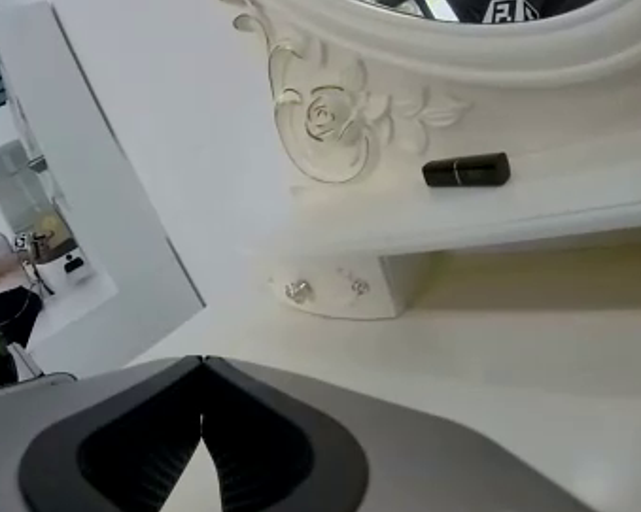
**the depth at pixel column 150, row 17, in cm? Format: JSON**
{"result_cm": 37.2}

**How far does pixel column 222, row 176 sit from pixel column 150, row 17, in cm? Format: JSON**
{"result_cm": 36.3}

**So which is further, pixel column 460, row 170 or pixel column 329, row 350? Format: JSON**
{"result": "pixel column 329, row 350"}

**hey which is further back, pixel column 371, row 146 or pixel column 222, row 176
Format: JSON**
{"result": "pixel column 222, row 176"}

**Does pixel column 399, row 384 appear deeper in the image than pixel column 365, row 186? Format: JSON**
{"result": false}

